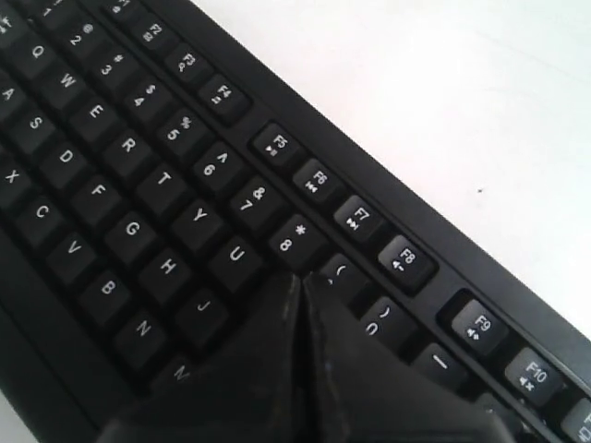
Question: Gripper needs to face the keyboard at (x=129, y=185). What's the shift across and up/down, in centimetres? Digits only. Positive means right and down.
Answer: (-5.9, -2.3)

Question: Is the keyboard at (x=129, y=185) beyond where the jaws end up after a 13 cm advance along their pointing direction?
Answer: no

